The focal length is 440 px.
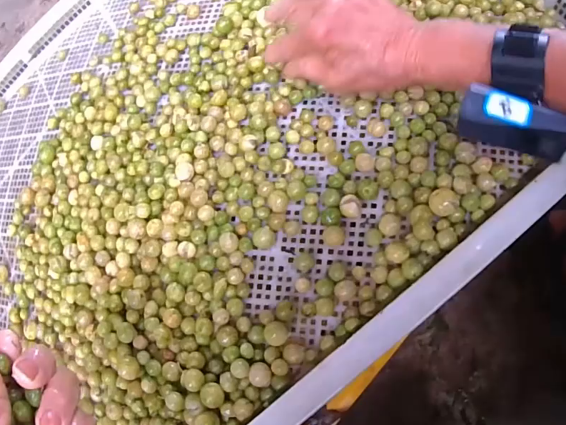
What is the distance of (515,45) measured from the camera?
23.7 cm

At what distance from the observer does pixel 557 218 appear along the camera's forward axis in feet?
1.868

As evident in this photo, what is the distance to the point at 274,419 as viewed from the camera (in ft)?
0.980

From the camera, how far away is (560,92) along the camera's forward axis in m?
0.231

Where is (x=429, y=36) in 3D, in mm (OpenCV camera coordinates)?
(98, -129, 285)

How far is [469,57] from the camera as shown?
26.9 centimetres

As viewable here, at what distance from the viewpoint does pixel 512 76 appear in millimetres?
244

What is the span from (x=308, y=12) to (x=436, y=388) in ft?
1.770

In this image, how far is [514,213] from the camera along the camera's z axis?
292 millimetres

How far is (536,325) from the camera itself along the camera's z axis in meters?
0.562

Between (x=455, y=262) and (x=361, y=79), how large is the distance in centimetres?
15.1

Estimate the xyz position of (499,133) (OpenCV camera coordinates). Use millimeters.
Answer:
(126, -50, 236)

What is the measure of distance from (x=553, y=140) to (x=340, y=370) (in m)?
0.210

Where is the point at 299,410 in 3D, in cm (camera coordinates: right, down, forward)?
(0.8, 14.2, 29.6)

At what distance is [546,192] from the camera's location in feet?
0.939
